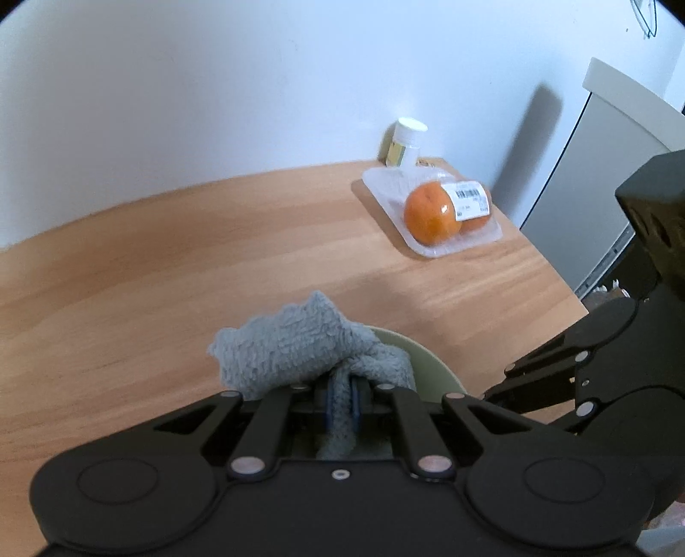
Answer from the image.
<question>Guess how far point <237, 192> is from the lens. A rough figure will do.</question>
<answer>Roughly 0.32 m</answer>
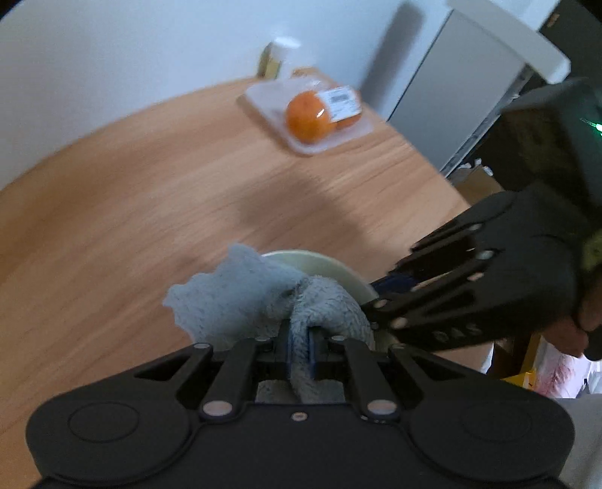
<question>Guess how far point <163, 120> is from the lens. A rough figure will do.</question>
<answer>Roughly 0.27 m</answer>
